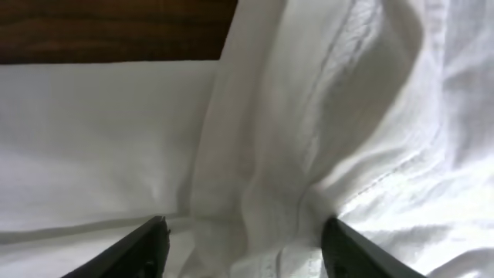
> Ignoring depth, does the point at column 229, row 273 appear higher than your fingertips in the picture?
No
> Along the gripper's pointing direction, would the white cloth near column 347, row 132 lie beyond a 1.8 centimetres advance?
No
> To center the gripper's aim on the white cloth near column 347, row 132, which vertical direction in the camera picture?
Up
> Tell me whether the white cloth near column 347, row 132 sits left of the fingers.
No
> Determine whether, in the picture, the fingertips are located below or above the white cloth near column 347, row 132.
Below
